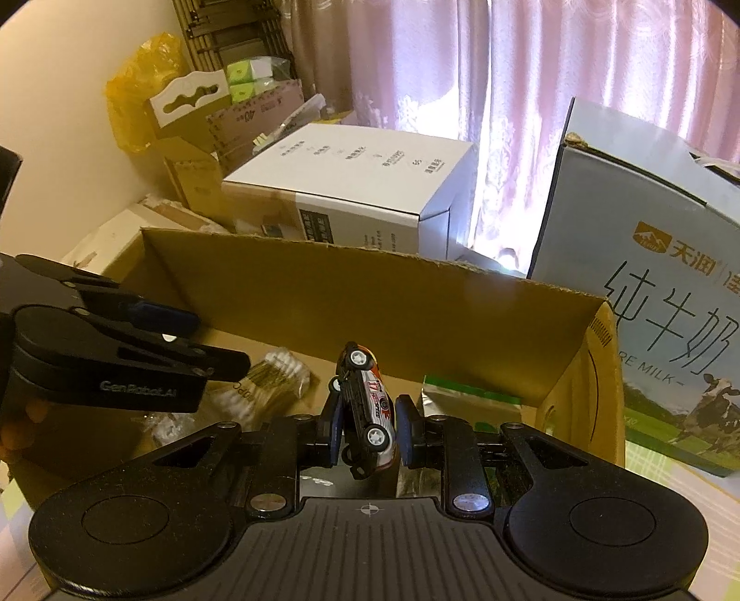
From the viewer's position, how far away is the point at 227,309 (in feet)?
0.911

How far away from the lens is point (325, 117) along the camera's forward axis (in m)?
0.872

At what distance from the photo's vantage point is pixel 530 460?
0.068 meters

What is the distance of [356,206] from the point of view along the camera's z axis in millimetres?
211

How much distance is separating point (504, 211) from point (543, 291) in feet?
3.747

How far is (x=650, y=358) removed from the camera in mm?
152

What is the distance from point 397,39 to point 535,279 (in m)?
1.214

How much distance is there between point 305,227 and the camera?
9.71 inches

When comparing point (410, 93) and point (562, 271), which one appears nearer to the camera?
point (562, 271)

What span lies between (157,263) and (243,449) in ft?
0.787

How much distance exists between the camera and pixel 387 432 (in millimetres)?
112

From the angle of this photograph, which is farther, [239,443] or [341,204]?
[341,204]

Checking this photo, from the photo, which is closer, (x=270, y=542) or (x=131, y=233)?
(x=270, y=542)

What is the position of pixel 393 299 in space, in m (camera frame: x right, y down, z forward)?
(0.014, -0.012, 0.201)

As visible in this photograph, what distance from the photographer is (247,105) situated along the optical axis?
792 mm

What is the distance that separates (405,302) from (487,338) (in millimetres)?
54

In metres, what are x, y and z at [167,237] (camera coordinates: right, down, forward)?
(-0.153, -0.062, 0.226)

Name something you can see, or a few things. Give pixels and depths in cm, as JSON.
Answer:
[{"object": "milk carton", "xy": [648, 296], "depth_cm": 13.1}, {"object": "small toy car", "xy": [368, 407], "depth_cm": 11.6}, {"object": "open cardboard box", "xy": [324, 282], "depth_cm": 21.1}]
